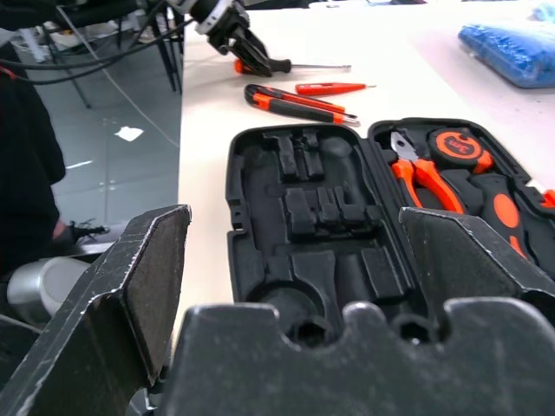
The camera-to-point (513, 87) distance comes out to 47.7 cm.
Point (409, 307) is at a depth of 26.0 cm.
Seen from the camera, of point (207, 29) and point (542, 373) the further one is point (207, 29).
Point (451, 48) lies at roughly 56.7 cm from the camera.
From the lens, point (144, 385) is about 6.8 cm away.
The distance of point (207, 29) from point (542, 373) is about 48.4 cm.
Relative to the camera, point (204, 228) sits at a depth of 31.7 cm.
